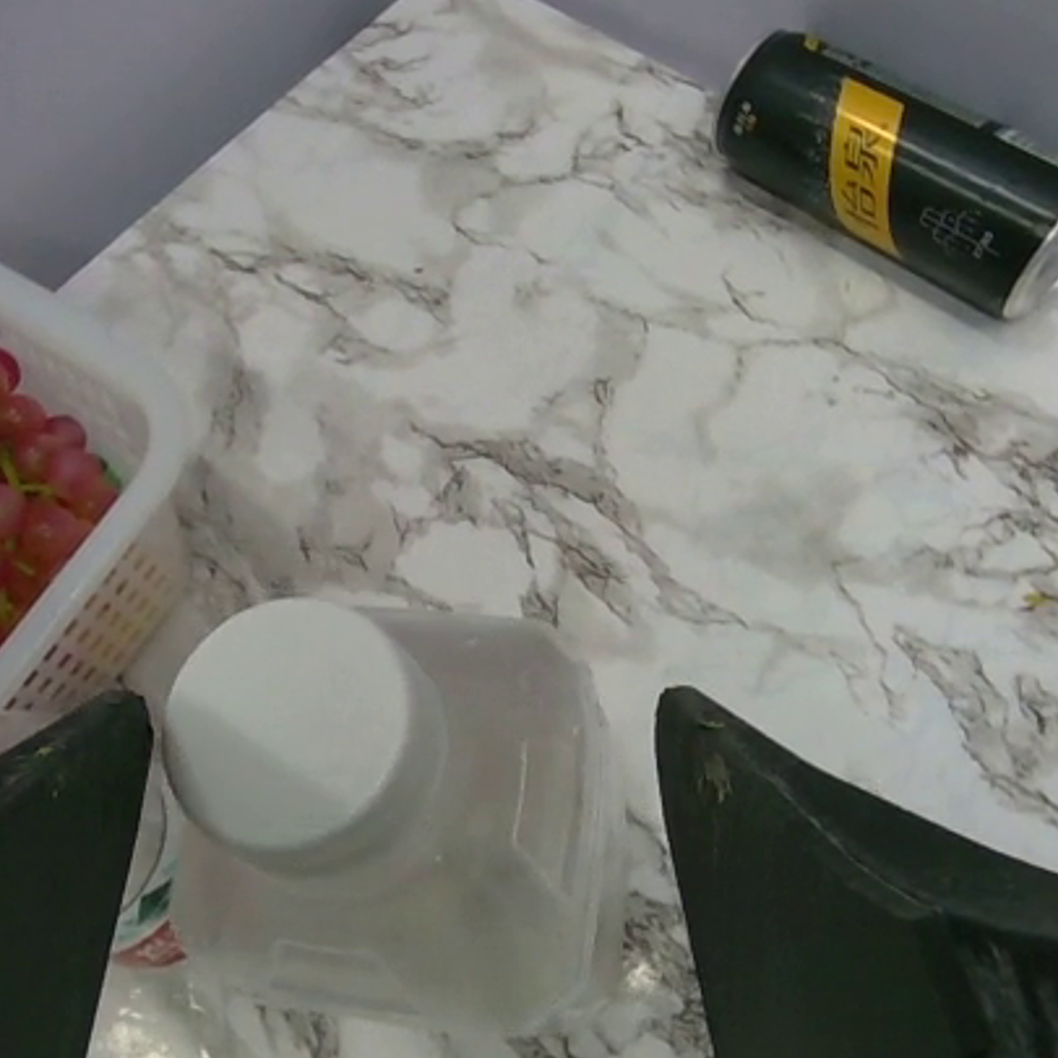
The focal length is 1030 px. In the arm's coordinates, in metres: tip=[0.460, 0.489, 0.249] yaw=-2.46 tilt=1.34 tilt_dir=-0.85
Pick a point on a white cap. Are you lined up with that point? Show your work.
White cap: at (303, 720)
Spot straight below the gripper: (397, 711)
Error right in the picture ≈ -0.013 m
Error up in the picture ≈ -0.003 m
Picture right, in the arm's axes = (cos(yaw), sin(yaw)) = (cos(-2.46), sin(-2.46)) = (-0.777, -0.630)
Picture up, in the arm's axes = (-sin(yaw), cos(yaw)) = (0.630, -0.777)
Move = error right × picture right + error up × picture up = -0.013 × (-0.777, -0.630) + (-0.003) × (0.630, -0.777) = (0.008, 0.011) m
New position = tip + move = (0.460, 0.489) + (0.008, 0.011) = (0.468, 0.500) m
Length of the move = √(0.008² + 0.011²) = 0.014 m
Lined up (within 0.02 m)? 0.014 < 0.02, so yes
